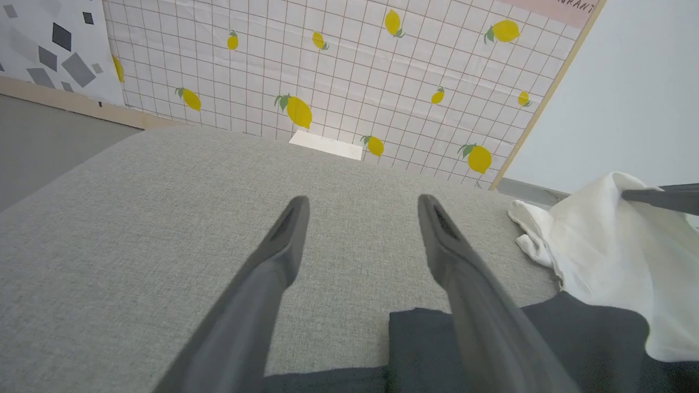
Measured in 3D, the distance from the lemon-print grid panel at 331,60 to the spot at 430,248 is 776 mm.
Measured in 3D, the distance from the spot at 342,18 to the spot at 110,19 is 667 mm.
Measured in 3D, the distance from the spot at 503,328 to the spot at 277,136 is 923 mm.
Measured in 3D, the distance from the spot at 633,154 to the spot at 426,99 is 909 mm.
